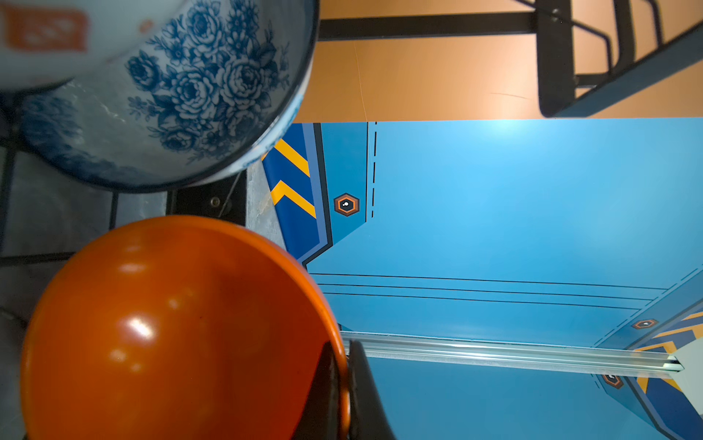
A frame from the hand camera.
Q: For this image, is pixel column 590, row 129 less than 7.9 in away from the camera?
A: nope
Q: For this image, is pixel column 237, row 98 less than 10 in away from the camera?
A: yep
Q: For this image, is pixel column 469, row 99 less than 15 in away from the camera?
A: yep
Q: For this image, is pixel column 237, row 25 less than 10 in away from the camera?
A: yep
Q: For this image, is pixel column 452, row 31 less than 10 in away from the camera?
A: yep
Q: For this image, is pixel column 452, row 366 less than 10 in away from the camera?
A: nope
